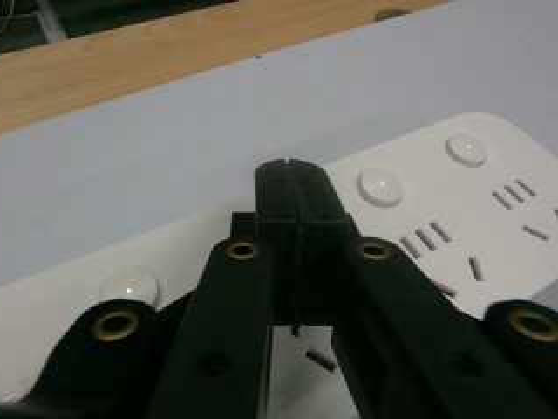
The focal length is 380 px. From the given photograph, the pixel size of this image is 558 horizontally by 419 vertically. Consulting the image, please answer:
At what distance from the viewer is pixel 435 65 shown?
0.24 m

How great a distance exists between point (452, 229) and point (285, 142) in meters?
0.09

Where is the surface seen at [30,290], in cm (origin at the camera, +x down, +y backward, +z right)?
(2.1, -9.3, -6.4)

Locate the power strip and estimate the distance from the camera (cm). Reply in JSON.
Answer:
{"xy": [501, 227], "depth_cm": 12.6}

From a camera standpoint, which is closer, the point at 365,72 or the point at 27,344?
the point at 27,344

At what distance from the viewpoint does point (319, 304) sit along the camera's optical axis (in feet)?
0.28

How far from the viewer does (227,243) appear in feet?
0.25

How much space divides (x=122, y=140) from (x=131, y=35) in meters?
0.13

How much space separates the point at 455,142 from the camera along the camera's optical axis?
146mm

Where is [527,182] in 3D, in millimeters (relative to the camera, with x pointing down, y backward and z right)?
(-10, -140, 89)

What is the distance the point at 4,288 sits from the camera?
9.2 cm

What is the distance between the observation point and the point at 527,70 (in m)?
0.25

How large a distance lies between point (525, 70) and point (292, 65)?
0.15 metres

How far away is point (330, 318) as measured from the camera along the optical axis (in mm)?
85

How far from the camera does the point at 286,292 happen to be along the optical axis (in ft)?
0.28

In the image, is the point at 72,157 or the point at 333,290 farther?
the point at 72,157

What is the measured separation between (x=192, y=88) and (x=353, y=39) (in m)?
0.11

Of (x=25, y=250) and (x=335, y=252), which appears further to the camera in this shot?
(x=25, y=250)
